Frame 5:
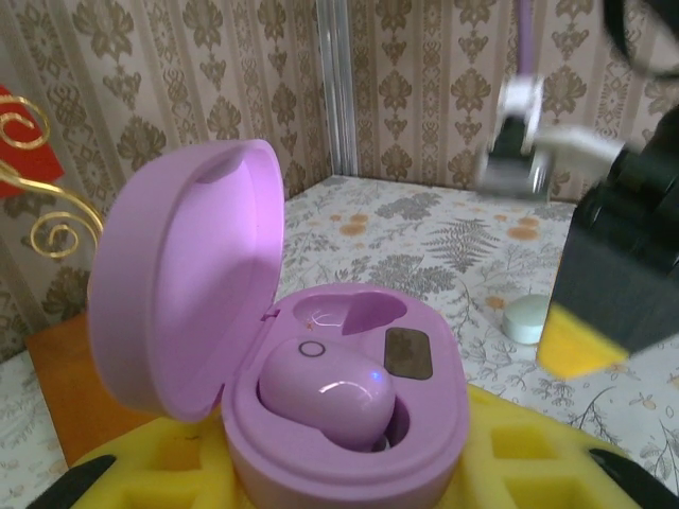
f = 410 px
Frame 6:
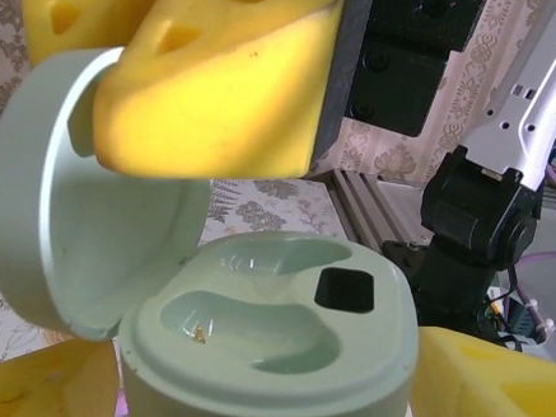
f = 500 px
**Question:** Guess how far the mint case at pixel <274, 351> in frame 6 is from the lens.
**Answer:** About 7.4 cm

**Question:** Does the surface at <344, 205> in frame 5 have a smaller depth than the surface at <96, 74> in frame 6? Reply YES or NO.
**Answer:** NO

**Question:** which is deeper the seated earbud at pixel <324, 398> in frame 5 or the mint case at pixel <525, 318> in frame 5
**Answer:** The mint case

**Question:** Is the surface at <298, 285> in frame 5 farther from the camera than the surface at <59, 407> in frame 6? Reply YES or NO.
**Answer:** YES

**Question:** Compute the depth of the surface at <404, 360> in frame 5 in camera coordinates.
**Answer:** About 7.2 cm

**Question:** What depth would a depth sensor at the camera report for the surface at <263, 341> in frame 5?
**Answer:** About 7.4 cm

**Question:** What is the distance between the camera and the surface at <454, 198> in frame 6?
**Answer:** About 41.7 cm

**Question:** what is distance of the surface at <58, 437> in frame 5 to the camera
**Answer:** About 30.5 cm

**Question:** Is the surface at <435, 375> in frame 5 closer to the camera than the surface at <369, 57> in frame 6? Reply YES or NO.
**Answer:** YES

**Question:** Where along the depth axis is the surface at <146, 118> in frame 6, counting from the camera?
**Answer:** About 6.3 cm

